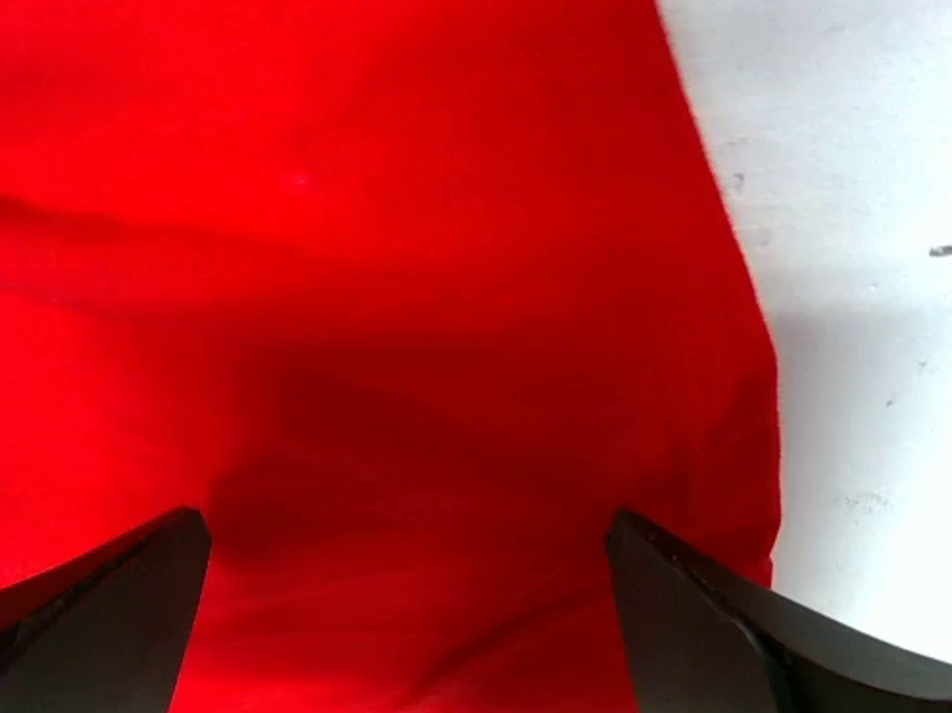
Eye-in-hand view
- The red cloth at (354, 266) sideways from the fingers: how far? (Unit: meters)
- 0.008 m to the left, more or less.
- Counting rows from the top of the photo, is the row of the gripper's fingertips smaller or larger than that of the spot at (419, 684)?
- The row number is smaller for the gripper's fingertips.
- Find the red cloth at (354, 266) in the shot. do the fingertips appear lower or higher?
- In the shot, the fingertips appear lower than the red cloth at (354, 266).
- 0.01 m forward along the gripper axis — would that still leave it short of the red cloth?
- Yes
